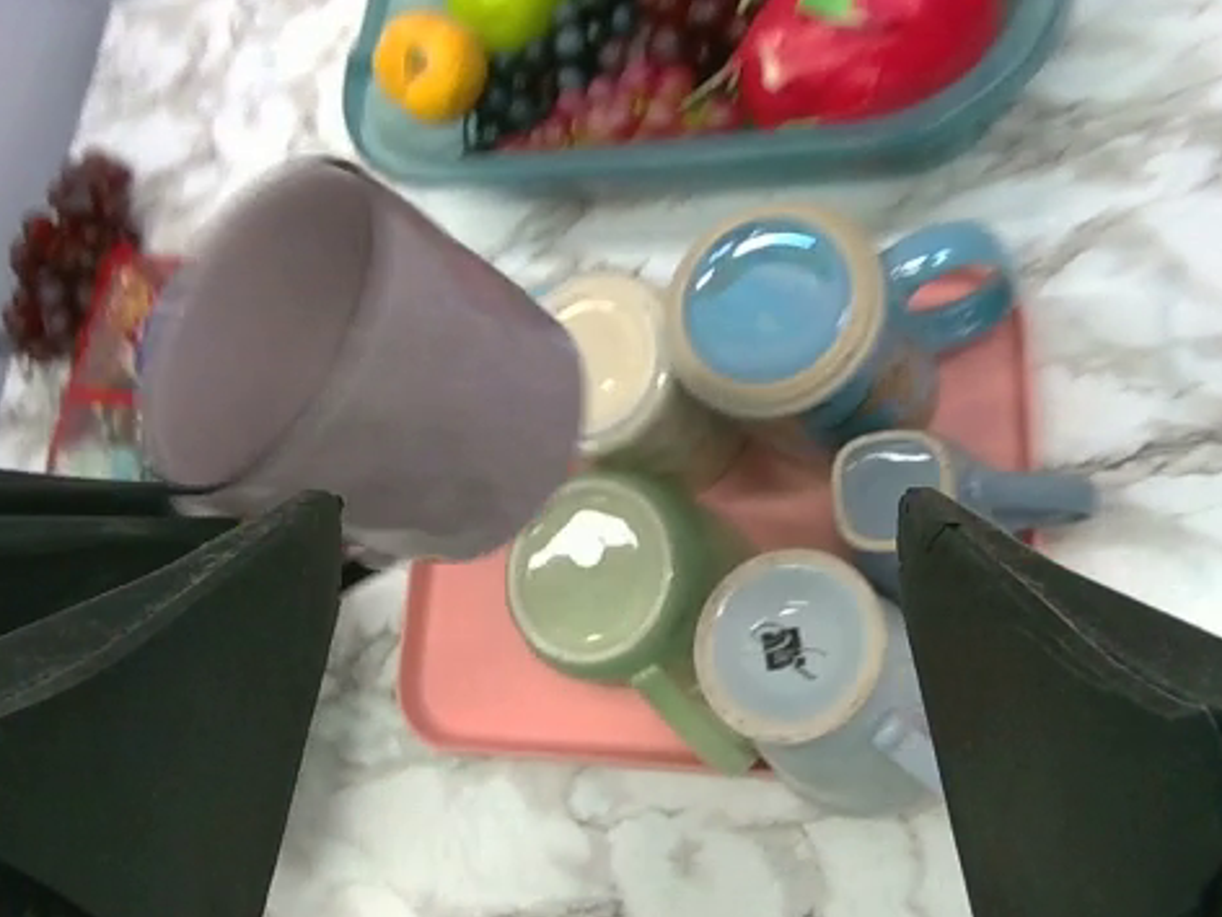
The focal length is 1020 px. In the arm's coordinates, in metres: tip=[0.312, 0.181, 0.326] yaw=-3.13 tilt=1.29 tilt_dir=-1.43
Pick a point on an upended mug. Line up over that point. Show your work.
Upended mug: at (433, 350)
Where the gripper would land: (965, 695)
Error right in the picture ≈ -0.069 m
Error up in the picture ≈ 0.058 m
Picture right, in the arm's axes = (cos(yaw), sin(yaw)) = (cos(-3.13), sin(-3.13)) = (-1.000, -0.012)
Picture up, in the arm's axes = (-sin(yaw), cos(yaw)) = (0.012, -1.000)
Move = error right * picture right + error up * picture up = -0.069 * (-1.000, -0.012) + 0.058 * (0.012, -1.000) = (0.070, -0.057) m
Target = tip + move = (0.312, 0.181) + (0.070, -0.057) = (0.382, 0.124) m
Distance to move = sqrt(0.070^2 + (-0.057)^2) = 0.090 m
Lined up already (within 0.02 m)? 0.090 >= 0.02, so no
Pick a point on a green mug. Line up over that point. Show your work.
Green mug: at (612, 573)
Where the gripper would land: (965, 695)
Error right in the picture ≈ -0.111 m
Error up in the picture ≈ 0.042 m
Picture right, in the arm's axes = (cos(yaw), sin(yaw)) = (cos(-3.13), sin(-3.13)) = (-1.000, -0.012)
Picture up, in the arm's axes = (-sin(yaw), cos(yaw)) = (0.012, -1.000)
Move = error right * picture right + error up * picture up = -0.111 * (-1.000, -0.012) + 0.042 * (0.012, -1.000) = (0.112, -0.041) m
Target = tip + move = (0.312, 0.181) + (0.112, -0.041) = (0.424, 0.140) m
Distance to move = sqrt(0.112^2 + (-0.041)^2) = 0.119 m
Lined up already (within 0.02 m)? 0.119 >= 0.02, so no
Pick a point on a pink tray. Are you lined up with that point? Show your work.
Pink tray: at (475, 690)
Where the gripper would land: (965, 695)
Error right in the picture ≈ -0.233 m
Error up in the picture ≈ 0.014 m
Picture right, in the arm's axes = (cos(yaw), sin(yaw)) = (cos(-3.13), sin(-3.13)) = (-1.000, -0.012)
Picture up, in the arm's axes = (-sin(yaw), cos(yaw)) = (0.012, -1.000)
Move = error right * picture right + error up * picture up = -0.233 * (-1.000, -0.012) + 0.014 * (0.012, -1.000) = (0.233, -0.011) m
Target = tip + move = (0.312, 0.181) + (0.233, -0.011) = (0.545, 0.170) m
Distance to move = sqrt(0.233^2 + (-0.011)^2) = 0.233 m
Lined up (within 0.02 m)? 0.233 >= 0.02, so no
